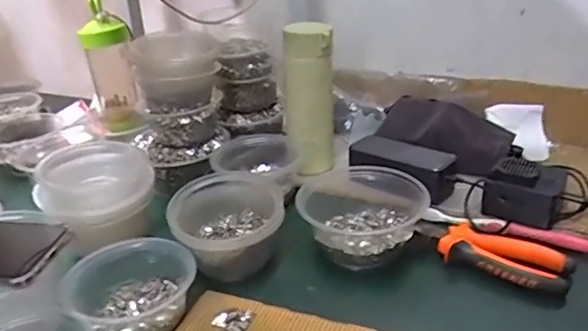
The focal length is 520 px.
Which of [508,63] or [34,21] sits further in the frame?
[34,21]

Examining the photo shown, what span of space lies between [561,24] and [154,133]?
1.680 ft

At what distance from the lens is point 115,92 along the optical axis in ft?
2.836

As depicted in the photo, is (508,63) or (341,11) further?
(341,11)

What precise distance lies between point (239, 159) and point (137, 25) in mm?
360

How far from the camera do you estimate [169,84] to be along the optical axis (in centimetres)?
63.2

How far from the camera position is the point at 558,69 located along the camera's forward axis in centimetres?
68.0

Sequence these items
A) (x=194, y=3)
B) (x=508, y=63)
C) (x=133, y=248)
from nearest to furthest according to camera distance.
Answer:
1. (x=133, y=248)
2. (x=508, y=63)
3. (x=194, y=3)

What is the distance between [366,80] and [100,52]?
41.9 cm

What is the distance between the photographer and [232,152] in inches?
26.89

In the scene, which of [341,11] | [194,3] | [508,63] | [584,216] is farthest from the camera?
[194,3]

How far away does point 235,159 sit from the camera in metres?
0.685

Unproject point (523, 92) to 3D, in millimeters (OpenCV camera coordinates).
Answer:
(318, -101, 724)

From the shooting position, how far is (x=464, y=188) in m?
0.641

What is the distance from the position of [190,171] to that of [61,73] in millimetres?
623

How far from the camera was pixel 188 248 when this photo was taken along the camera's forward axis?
0.501 meters

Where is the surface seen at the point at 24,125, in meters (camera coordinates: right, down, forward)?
(-0.417, -0.062, 0.811)

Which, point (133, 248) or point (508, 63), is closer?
point (133, 248)

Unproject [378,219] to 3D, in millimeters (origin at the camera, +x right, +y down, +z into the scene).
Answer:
(95, 61, 590)

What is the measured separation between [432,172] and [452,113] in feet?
0.357

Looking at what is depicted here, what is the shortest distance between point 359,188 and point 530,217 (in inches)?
7.69

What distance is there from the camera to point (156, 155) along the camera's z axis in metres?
0.662

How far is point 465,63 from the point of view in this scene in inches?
29.49
